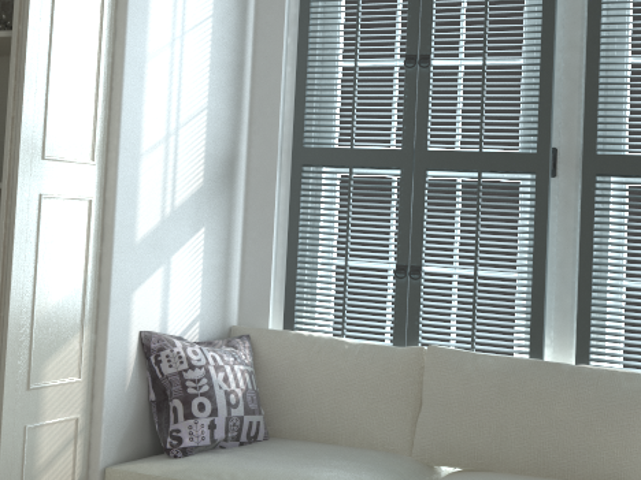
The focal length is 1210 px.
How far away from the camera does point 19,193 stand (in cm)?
309

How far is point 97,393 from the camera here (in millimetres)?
3451

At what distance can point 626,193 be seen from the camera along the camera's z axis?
372cm

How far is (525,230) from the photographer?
3.84 m

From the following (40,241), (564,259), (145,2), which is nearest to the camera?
(40,241)

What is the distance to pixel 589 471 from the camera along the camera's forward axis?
351cm

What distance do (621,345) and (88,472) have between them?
1.61m

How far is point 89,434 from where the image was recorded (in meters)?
3.46

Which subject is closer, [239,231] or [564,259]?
[564,259]

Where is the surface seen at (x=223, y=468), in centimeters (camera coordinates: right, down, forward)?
(-27, 63, 342)

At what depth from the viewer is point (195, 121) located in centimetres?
381

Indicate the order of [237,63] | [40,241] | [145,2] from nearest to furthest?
[40,241] < [145,2] < [237,63]

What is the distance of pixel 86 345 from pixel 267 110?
113cm

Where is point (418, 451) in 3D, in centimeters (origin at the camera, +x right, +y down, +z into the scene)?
(29, 63, 373)

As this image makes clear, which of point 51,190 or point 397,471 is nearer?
point 51,190

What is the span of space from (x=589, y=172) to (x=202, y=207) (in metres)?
1.20

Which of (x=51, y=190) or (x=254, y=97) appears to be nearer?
(x=51, y=190)

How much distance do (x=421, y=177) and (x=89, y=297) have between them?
1.13m

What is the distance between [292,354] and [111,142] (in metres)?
0.97

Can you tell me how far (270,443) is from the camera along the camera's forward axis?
12.5 feet

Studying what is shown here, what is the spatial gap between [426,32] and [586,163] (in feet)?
2.15

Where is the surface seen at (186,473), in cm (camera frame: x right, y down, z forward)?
(-37, 64, 340)

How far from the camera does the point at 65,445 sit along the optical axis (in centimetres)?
336
